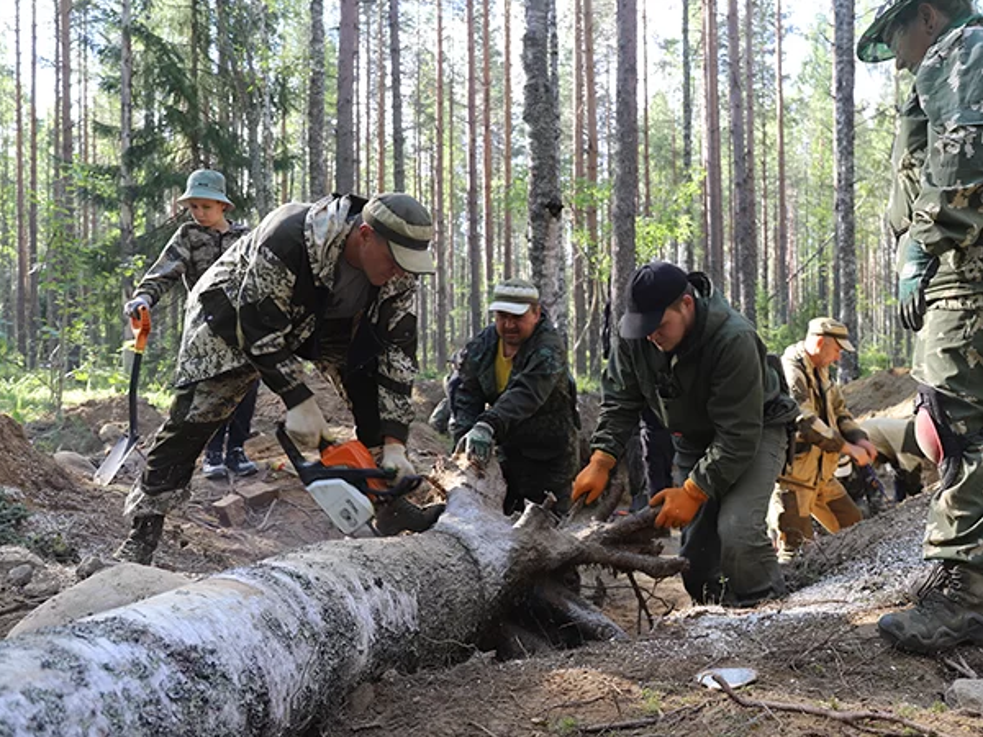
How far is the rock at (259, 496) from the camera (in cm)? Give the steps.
Edge pixels: (239, 496), (278, 485)
Real size: about 31.7 cm
Size in pixels = sqrt((278 - 239)^2 + (496 - 485)^2) = 41 px
Focal length: about 890 px
Distance = focal length * real size / size in pixels = 890 * 31.7 / 41 = 688.1 cm
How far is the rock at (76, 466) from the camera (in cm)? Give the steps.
Edge pixels: (52, 454), (94, 470)
Real size: about 36.3 cm
Size in pixels = sqrt((94 - 52)^2 + (470 - 454)^2) = 45 px
Distance = focal length * real size / size in pixels = 890 * 36.3 / 45 = 717.9 cm
